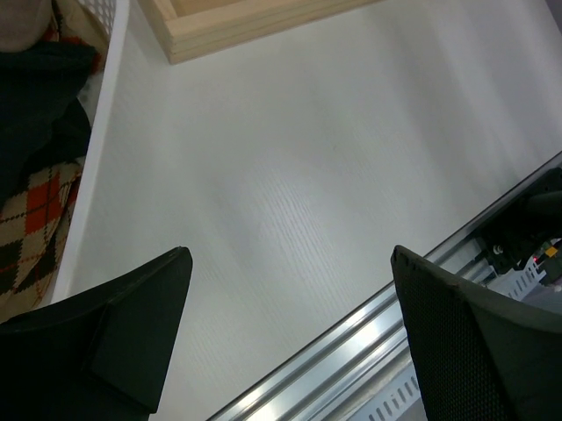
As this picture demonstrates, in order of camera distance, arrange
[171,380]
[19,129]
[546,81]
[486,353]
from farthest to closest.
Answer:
[546,81] > [171,380] > [19,129] > [486,353]

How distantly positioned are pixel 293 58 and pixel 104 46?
195mm

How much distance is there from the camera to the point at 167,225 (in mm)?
329

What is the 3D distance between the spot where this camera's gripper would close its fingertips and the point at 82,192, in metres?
0.165

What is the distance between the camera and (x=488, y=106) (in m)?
0.487

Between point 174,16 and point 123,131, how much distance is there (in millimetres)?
115

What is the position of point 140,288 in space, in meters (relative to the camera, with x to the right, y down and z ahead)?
(-0.043, 0.023, 0.102)

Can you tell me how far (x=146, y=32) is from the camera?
1.127 ft

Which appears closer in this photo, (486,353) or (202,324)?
(486,353)

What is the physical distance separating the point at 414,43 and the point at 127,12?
360 millimetres

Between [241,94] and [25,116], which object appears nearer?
[25,116]

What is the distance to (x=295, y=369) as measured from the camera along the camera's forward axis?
1.155 feet

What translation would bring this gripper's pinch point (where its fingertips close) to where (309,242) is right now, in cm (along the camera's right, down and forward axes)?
(2.5, 1.5, 22.5)

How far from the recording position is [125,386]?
9.3 centimetres

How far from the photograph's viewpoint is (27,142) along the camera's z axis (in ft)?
0.737

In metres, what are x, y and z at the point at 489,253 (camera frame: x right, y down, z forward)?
(0.266, 0.055, 0.443)

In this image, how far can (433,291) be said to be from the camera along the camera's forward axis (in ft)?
0.345

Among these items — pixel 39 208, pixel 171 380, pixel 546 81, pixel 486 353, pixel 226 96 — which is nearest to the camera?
pixel 486 353

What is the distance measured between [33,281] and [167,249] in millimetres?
106

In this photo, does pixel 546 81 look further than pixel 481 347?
Yes

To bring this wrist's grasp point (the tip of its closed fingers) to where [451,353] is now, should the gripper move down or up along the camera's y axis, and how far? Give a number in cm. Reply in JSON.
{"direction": "down", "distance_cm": 2.0}

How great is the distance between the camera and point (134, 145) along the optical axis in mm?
328

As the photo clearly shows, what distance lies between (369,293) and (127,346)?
331 millimetres

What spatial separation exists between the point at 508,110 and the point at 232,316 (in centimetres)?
48.4

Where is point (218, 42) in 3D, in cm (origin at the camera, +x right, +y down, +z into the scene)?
(-6.9, -17.3, 34.9)

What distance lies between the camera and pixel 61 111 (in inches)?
9.89

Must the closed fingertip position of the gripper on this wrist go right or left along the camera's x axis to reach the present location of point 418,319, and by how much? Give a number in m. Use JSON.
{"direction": "right", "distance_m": 0.045}
